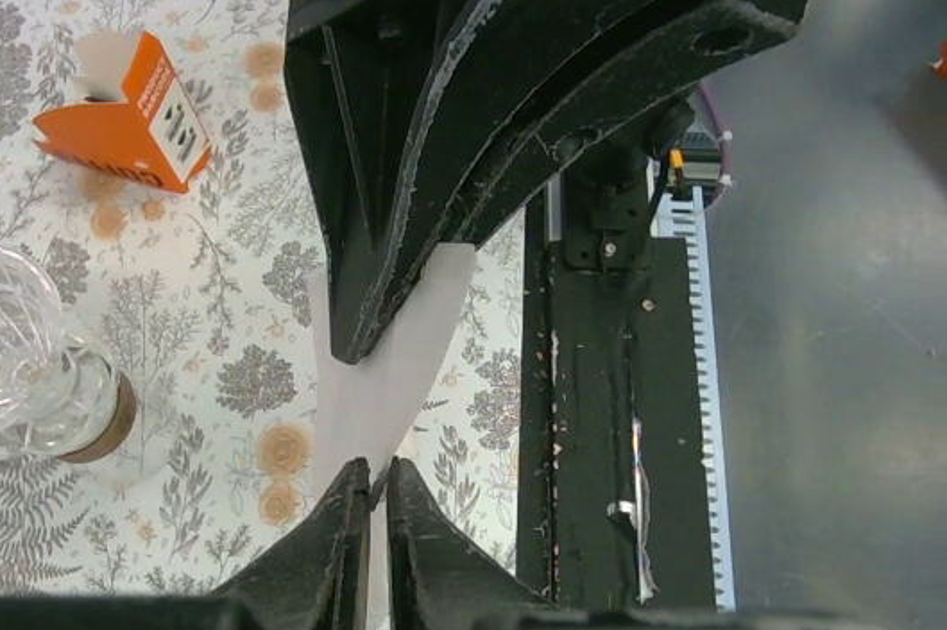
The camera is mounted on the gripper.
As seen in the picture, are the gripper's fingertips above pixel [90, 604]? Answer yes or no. Yes.
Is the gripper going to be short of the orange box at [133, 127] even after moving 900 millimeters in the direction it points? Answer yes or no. no
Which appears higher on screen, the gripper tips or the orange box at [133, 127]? In the picture, the orange box at [133, 127] appears higher than the gripper tips.
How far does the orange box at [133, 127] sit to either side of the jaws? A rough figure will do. My estimate is 18 centimeters left.
